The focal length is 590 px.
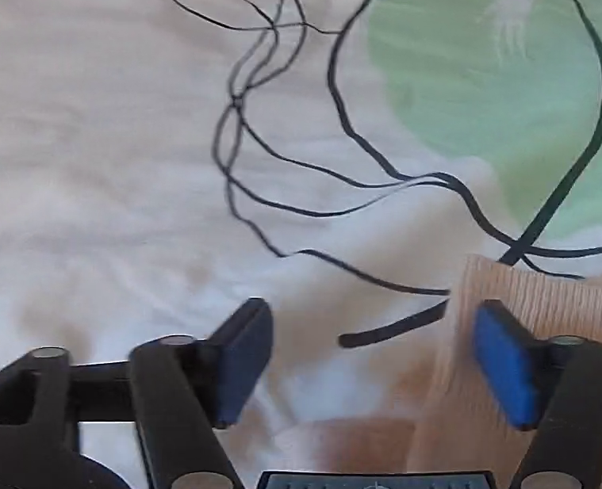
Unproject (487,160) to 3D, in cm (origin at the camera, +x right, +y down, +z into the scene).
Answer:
(7.0, -3.1, 21.5)

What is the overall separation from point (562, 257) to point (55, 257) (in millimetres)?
176

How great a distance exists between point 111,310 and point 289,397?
0.061 meters

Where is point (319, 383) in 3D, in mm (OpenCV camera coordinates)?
(5, 40, 166)

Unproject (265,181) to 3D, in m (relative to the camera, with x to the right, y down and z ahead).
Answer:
(-0.013, -0.023, 0.217)

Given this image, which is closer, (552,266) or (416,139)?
(552,266)

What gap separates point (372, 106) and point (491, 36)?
0.306 feet

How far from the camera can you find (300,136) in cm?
23.5

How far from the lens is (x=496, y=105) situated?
24.7cm

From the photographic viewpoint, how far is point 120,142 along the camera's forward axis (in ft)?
0.749

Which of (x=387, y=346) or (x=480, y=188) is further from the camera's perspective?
(x=480, y=188)

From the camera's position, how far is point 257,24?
11.35 inches

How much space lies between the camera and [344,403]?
16.1 centimetres

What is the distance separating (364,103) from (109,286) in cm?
13.6

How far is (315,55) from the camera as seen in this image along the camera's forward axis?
273mm

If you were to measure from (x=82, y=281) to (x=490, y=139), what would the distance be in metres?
0.164

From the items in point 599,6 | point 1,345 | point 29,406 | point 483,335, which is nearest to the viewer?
point 29,406

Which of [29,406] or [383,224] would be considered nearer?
[29,406]

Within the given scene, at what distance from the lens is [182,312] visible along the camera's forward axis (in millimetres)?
177

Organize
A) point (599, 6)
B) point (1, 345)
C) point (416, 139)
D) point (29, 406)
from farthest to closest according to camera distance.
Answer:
point (599, 6)
point (416, 139)
point (1, 345)
point (29, 406)

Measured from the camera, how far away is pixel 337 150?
0.231m

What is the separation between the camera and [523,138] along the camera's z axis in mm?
224

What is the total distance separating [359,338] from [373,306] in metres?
0.012
